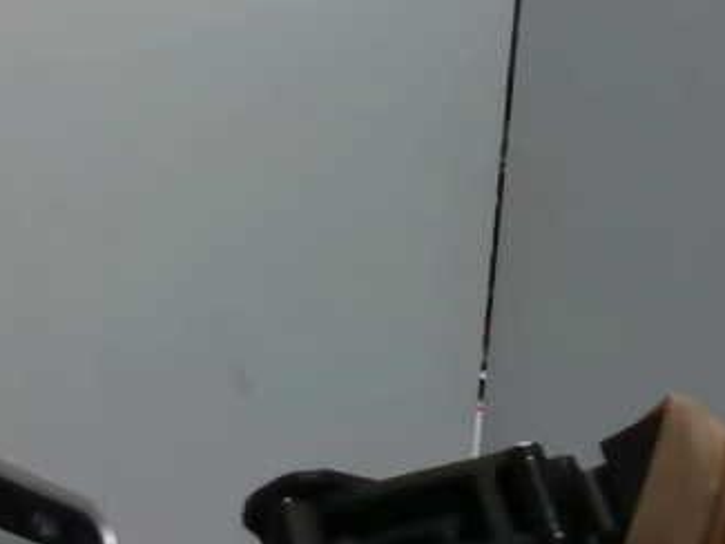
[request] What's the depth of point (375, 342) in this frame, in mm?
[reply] 886 millimetres
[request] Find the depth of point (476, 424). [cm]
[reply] 91 centimetres
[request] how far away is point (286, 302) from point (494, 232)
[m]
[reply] 0.16 metres
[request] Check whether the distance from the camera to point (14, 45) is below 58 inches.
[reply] yes
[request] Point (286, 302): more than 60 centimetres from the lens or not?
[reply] yes
